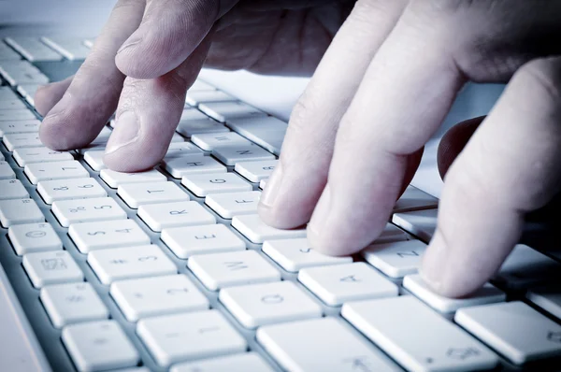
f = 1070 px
- how long the keyboard key located at x=189, y=336 in real life
- 1.8 cm end to end.
